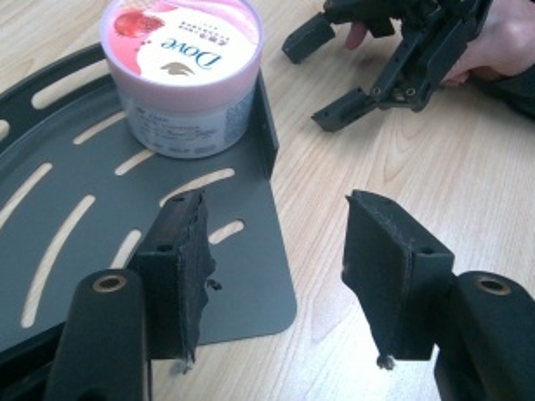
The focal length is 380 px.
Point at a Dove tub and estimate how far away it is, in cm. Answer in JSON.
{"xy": [183, 44], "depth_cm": 21.6}
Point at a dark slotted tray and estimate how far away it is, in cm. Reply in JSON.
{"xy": [47, 169], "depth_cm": 25.3}
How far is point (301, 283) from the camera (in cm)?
23.2
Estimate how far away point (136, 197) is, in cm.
24.8
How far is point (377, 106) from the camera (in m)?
0.261
